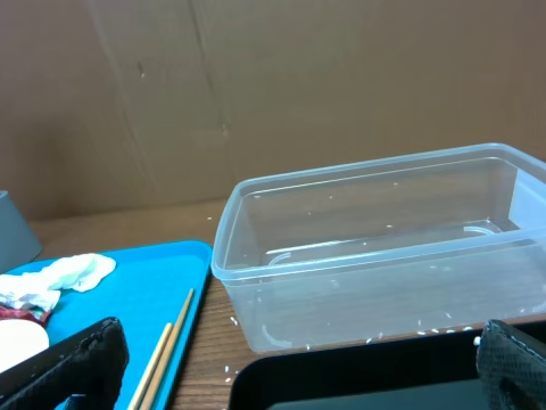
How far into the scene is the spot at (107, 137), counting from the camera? 63.4 centimetres
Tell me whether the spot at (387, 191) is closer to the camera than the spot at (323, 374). no
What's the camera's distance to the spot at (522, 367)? 7.3 centimetres
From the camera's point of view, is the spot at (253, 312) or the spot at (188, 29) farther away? the spot at (188, 29)
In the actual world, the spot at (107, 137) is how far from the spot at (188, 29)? 22.9 centimetres
